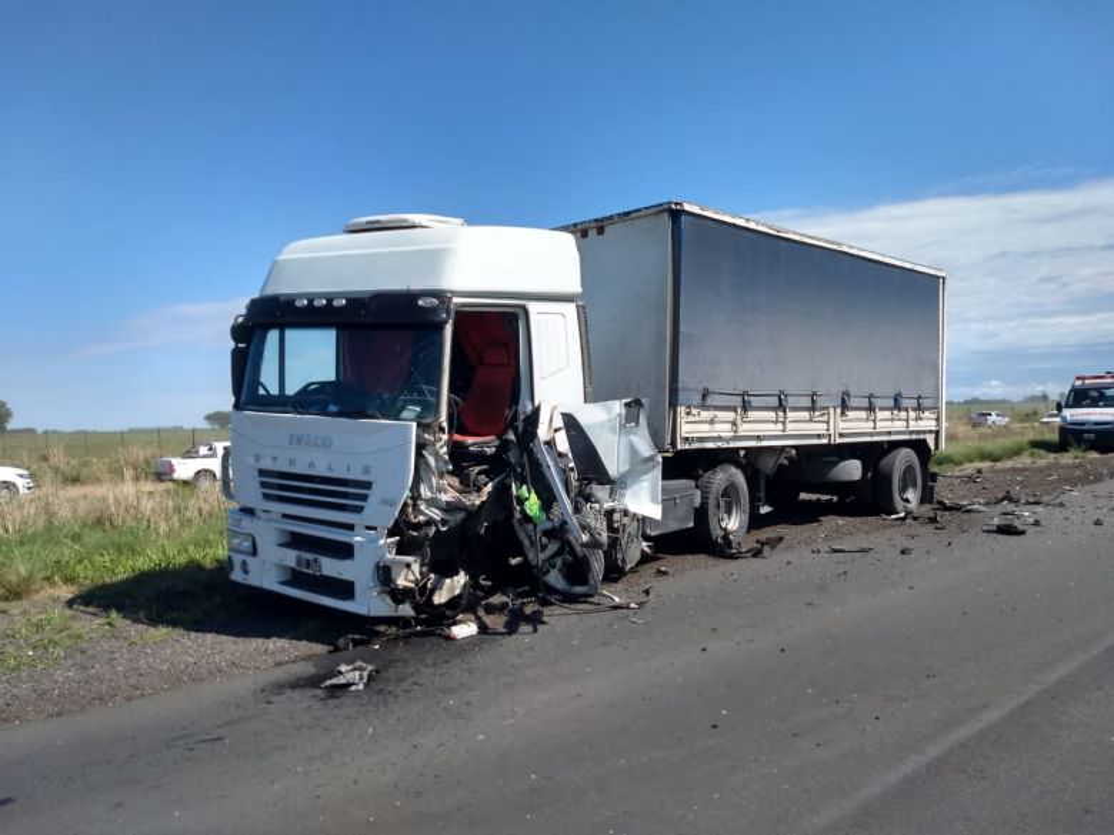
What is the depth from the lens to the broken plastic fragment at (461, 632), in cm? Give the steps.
Edges: (445, 636), (478, 626)
Physical span across the view ≈ 26.8 cm
Span in pixels = √((478 − 445)² + (636 − 626)²) = 34 px
Focal length ≈ 920 px
Depth = focal length × physical span ÷ span in pixels = 920 × 26.8 ÷ 34 = 725.2 cm
